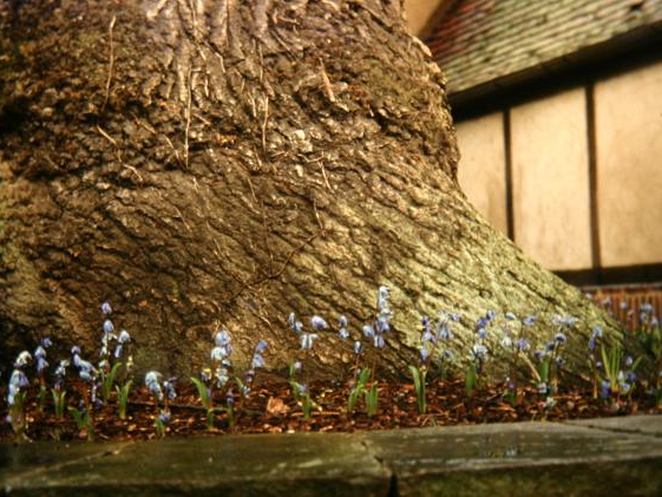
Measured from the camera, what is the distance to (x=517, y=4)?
10643mm

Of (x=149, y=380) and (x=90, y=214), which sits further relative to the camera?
(x=90, y=214)

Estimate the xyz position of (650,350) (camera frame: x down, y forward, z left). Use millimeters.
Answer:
(524, 4223, -1650)

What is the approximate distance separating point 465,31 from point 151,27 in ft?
25.9

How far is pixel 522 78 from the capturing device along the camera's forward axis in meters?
9.01

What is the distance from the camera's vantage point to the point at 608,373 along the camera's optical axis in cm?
345

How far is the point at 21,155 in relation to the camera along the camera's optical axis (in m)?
3.92

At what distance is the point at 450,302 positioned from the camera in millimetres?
3770

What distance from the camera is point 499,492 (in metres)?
1.94

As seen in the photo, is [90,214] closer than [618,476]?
No

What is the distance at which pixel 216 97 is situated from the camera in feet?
13.1

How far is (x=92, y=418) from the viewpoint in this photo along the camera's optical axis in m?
3.09

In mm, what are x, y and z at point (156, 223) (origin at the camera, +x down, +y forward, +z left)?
(-115, 3770, 808)

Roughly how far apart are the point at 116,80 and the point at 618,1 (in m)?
6.47

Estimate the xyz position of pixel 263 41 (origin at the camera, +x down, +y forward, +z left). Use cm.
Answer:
(-105, 413, 34)

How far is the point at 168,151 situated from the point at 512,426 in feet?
6.98

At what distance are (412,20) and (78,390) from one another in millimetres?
9683

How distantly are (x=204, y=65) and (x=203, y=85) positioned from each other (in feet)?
0.36

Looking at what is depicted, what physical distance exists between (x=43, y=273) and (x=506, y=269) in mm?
2223

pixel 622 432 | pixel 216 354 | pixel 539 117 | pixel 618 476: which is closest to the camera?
pixel 618 476

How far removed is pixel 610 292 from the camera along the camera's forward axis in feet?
27.4

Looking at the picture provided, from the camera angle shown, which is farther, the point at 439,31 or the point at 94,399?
the point at 439,31

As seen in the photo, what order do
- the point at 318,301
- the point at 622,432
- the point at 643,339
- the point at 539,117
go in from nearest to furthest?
the point at 622,432 → the point at 318,301 → the point at 643,339 → the point at 539,117
